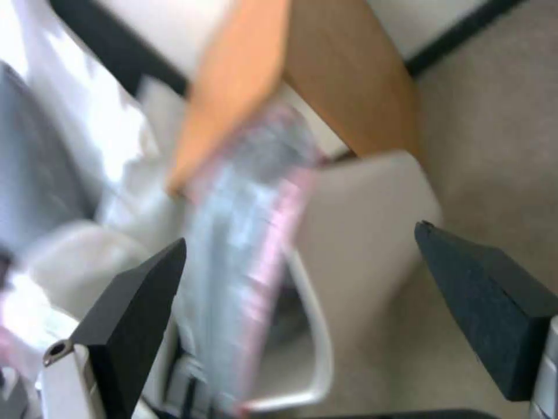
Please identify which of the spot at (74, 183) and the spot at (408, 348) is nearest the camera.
I'd say the spot at (408, 348).

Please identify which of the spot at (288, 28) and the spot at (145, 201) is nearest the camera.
I'd say the spot at (288, 28).

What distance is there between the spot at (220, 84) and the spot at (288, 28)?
~19.1 cm

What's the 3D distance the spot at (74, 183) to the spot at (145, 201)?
Roughly 19.6 cm in a straight line.

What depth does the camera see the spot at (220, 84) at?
It's roughly 53.7 cm from the lens.

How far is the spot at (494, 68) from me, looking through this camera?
It's roughly 60.8 cm from the lens.

